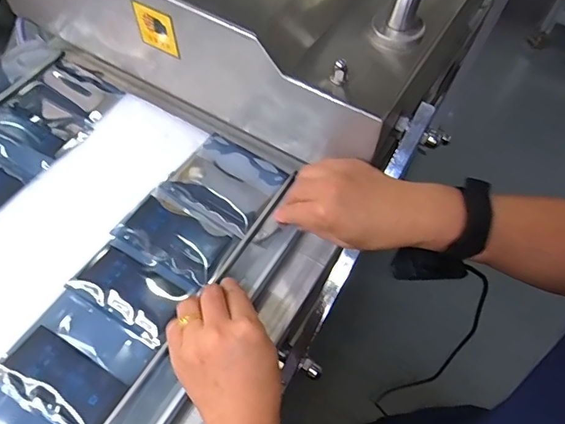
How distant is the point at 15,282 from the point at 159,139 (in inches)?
8.10

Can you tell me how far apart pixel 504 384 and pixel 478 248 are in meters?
0.79

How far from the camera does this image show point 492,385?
3.359ft

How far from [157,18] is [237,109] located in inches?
4.51

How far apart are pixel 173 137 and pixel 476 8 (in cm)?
55.8

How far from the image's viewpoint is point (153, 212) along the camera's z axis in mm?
470

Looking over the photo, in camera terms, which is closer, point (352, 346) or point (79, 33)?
point (79, 33)

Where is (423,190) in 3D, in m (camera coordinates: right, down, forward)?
(0.124, -0.019, 0.403)

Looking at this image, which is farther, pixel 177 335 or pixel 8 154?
pixel 8 154

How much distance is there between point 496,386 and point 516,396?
34.66 inches

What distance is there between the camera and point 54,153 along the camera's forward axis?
51.2cm

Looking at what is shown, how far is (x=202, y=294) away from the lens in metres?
0.37

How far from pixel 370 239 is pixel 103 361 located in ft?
0.82

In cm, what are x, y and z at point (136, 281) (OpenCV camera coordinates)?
(-13.8, 6.6, 43.6)

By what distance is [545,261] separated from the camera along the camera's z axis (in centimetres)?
38.9

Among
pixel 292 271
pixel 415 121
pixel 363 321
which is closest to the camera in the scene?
pixel 415 121

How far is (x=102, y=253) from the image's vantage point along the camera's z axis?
44.8 centimetres

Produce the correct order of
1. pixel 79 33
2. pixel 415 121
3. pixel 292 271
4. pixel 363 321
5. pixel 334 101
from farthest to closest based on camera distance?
pixel 363 321 > pixel 79 33 > pixel 292 271 > pixel 415 121 > pixel 334 101

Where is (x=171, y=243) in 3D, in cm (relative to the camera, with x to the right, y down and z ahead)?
(-11.1, 3.1, 45.8)

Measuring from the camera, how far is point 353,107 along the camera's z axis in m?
0.39

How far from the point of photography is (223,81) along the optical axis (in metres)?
0.47

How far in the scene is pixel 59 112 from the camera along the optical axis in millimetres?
537

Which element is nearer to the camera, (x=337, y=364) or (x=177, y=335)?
(x=177, y=335)
